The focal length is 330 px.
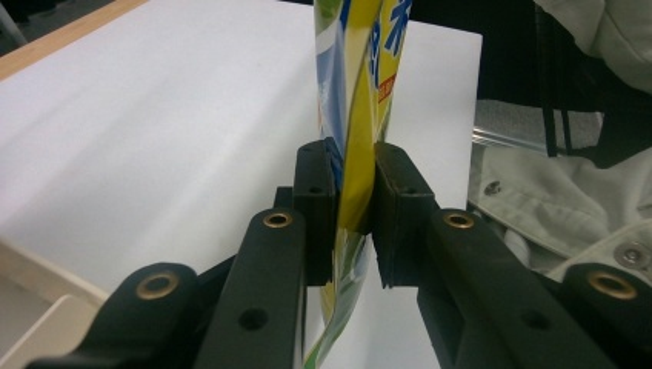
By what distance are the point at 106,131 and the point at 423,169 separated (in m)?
0.301

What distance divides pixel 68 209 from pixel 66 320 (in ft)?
0.450

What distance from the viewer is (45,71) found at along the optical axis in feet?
1.264

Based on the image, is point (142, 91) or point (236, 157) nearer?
point (236, 157)

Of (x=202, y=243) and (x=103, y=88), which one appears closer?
(x=202, y=243)

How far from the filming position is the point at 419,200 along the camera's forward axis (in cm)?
8.0

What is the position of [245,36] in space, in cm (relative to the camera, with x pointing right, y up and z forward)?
(-11.0, 20.3, 45.5)

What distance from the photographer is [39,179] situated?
278 mm

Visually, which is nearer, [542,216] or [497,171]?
[542,216]

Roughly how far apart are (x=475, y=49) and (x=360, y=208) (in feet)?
1.453

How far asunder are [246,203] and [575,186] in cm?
30.6

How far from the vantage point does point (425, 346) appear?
200 millimetres

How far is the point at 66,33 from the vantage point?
48.8cm

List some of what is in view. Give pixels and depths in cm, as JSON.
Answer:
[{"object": "yellow pouch", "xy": [362, 108], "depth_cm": 8.2}]

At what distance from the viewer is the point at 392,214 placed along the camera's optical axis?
0.081 m

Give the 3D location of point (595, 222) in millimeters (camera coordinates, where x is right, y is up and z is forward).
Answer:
(227, -32, 278)

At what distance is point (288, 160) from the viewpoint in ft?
0.987

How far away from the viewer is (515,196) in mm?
340
